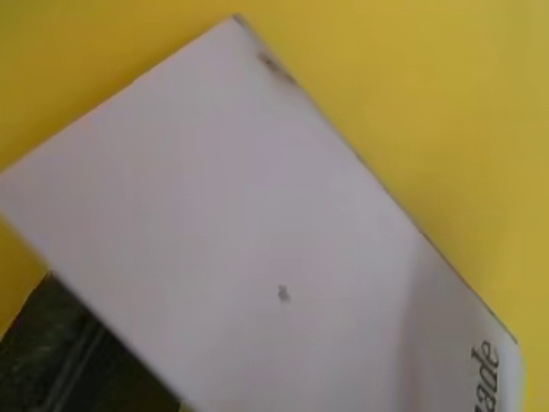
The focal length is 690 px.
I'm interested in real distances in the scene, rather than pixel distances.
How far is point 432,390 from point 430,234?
0.155 feet

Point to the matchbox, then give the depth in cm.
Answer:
(271, 312), 8.0 cm

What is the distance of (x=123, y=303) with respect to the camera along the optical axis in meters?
0.067

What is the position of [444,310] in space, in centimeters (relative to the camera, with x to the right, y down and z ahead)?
(2.9, 1.8, 11.3)

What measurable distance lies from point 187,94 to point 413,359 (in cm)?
5.0

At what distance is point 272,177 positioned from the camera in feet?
0.326

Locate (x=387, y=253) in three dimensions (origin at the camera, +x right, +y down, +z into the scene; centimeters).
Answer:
(1.8, 0.7, 10.9)

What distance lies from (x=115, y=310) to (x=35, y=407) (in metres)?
0.011

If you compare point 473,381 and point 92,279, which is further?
point 473,381

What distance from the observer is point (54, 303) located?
7.3 cm

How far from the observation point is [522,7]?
180 mm

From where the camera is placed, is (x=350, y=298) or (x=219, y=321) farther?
(x=350, y=298)

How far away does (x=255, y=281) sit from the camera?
0.269 feet

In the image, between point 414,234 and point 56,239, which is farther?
point 414,234

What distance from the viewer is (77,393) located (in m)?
0.064

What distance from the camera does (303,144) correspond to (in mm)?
111

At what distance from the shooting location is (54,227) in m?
0.071
